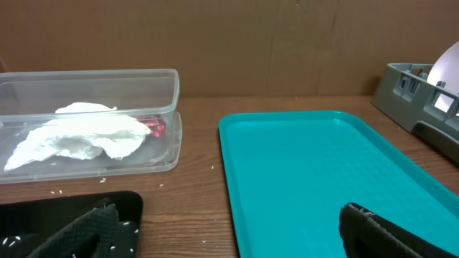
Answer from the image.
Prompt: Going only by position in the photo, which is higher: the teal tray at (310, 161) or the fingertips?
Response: the teal tray at (310, 161)

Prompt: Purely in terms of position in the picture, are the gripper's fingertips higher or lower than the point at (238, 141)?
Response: lower

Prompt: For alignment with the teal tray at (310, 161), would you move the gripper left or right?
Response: right

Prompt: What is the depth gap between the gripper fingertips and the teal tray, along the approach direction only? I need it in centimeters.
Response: roughly 25.7 centimeters

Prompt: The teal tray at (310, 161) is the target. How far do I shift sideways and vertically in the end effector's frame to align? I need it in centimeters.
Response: 13.4 centimeters to the right, 14.8 centimeters down

